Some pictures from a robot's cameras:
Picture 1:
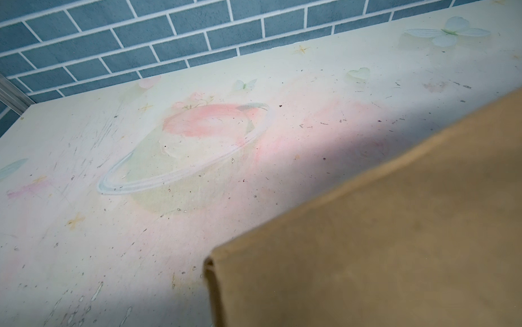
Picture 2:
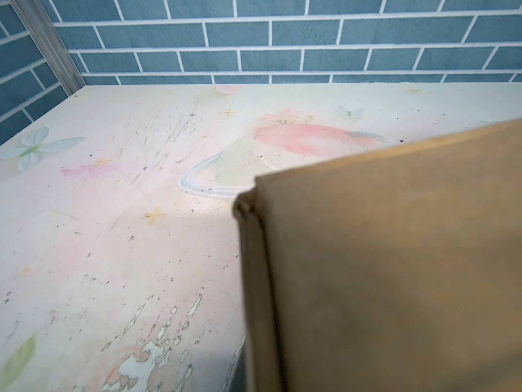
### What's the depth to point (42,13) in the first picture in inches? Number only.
14.9

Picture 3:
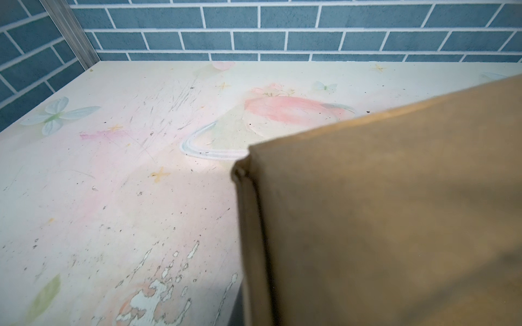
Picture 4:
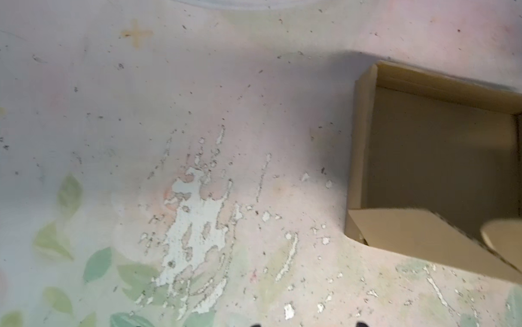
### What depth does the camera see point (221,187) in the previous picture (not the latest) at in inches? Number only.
8.5

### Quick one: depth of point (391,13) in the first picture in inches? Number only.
17.7

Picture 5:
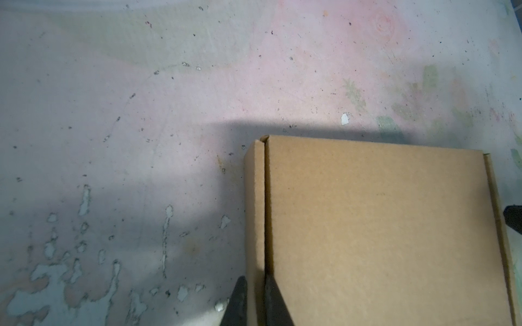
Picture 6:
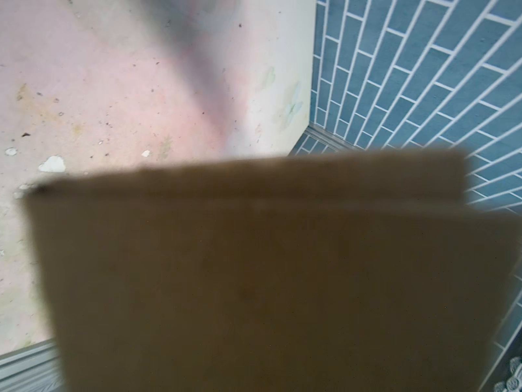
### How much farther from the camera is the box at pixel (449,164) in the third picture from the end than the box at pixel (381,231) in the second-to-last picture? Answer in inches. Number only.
6.2

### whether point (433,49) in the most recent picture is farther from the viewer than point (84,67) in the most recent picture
yes

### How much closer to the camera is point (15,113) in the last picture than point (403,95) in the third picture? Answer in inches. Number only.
6.3

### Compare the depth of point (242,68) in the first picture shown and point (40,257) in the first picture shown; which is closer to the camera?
point (40,257) in the first picture shown

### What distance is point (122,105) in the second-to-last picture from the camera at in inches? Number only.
4.8

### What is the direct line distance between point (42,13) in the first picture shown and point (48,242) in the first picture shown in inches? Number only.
16.8

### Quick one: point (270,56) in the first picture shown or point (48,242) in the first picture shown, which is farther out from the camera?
point (270,56) in the first picture shown

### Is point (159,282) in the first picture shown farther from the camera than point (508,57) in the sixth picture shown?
no

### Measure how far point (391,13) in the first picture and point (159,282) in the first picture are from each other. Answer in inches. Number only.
24.6

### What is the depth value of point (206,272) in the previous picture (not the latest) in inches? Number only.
4.9

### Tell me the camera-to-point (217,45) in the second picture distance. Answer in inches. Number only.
18.1

